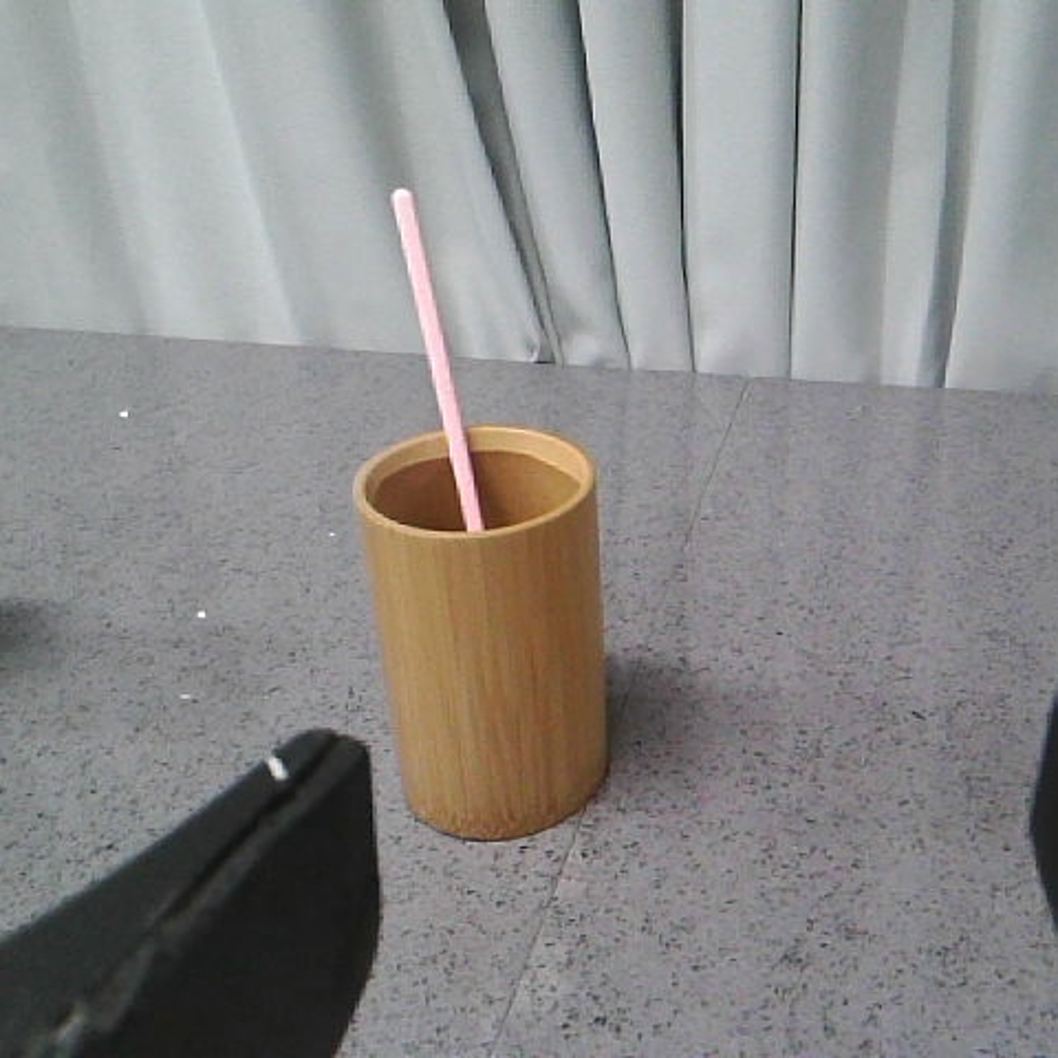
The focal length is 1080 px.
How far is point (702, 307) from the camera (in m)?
0.773
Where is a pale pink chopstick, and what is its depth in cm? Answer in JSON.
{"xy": [402, 199], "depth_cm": 39.0}
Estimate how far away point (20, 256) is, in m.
0.857
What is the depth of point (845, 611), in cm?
52.6
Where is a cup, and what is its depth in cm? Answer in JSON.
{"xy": [490, 616], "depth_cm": 35.0}
